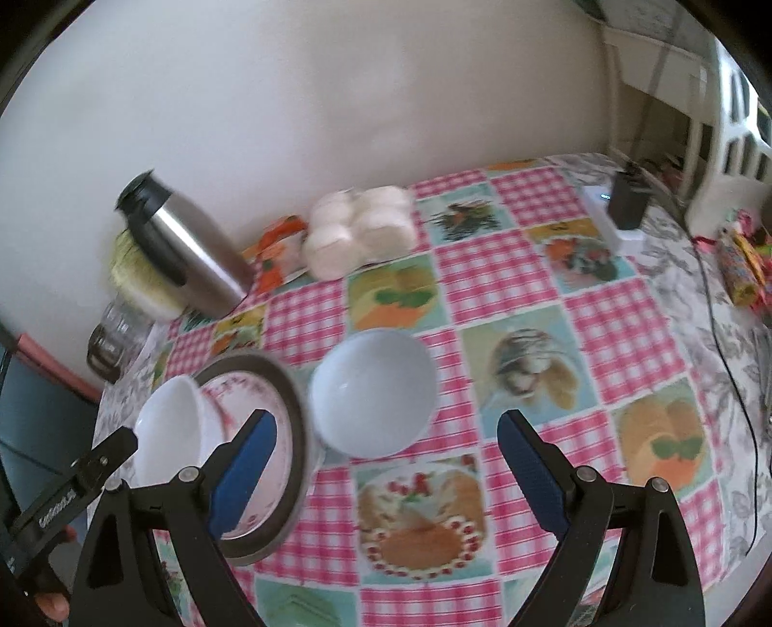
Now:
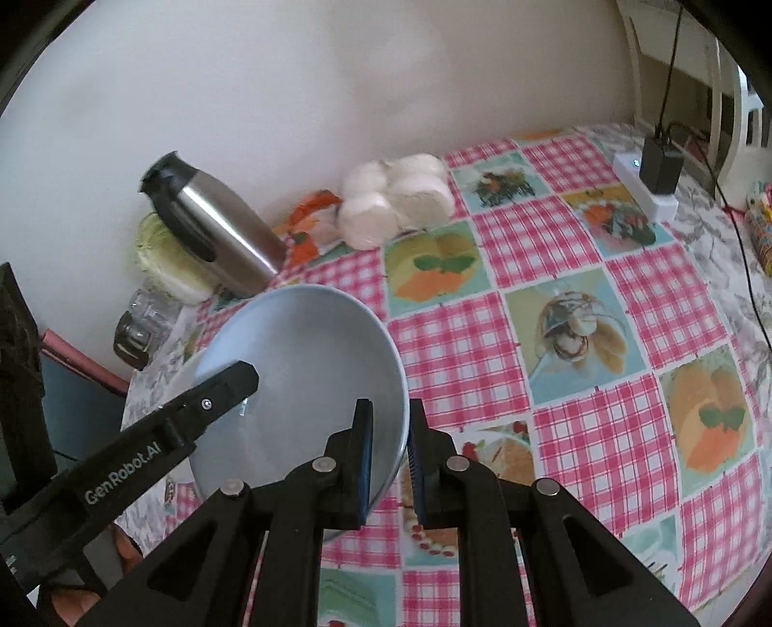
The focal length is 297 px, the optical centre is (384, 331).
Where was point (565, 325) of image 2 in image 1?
[517, 362]
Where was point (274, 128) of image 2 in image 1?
[249, 150]
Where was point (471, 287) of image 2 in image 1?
[427, 322]
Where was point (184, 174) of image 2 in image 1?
[159, 196]
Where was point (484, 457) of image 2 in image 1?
[433, 487]
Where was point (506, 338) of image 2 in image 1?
[460, 374]
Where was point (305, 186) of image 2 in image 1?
[276, 209]
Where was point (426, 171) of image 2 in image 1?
[391, 205]
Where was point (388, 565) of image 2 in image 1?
[347, 583]
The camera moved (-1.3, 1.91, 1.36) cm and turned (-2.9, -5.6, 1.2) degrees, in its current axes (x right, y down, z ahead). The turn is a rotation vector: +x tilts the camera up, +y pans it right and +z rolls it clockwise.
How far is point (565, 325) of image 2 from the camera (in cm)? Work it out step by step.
Same point in image 1: (517, 362)
Lens distortion: too large to triangulate
Depth ≈ 23.5 cm
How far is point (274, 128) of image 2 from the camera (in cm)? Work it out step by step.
Same point in image 1: (249, 150)
Lens distortion: too large to triangulate
Depth ≈ 40.2 cm
